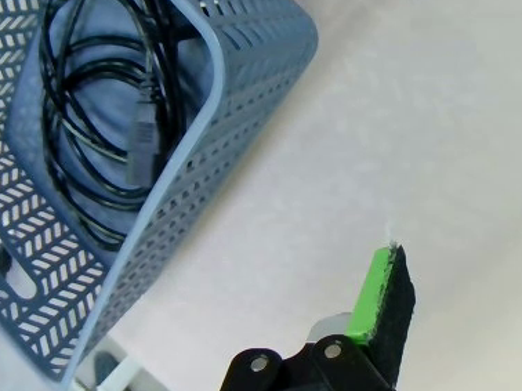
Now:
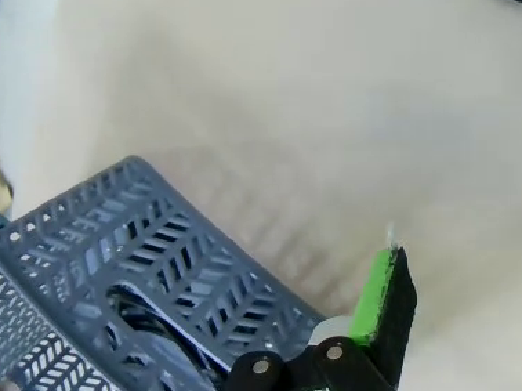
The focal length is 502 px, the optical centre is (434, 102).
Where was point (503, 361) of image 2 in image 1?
[481, 24]
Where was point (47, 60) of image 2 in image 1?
out of view
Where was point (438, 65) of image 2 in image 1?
out of view
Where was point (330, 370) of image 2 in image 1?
on the gripper
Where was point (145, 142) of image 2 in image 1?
out of view
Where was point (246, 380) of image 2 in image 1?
on the gripper
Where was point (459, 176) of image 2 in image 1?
out of view
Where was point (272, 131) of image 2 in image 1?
out of view
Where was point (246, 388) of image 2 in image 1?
on the gripper
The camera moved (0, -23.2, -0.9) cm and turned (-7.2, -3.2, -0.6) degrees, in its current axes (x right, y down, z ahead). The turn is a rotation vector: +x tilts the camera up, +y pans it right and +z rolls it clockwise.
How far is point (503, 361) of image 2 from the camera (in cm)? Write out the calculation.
In image 1: (481, 24)
Lens distortion: too large to triangulate
Depth: about 27.3 cm
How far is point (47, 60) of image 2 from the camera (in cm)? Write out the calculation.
In image 1: out of view, so can't triangulate
Depth: about 26.5 cm
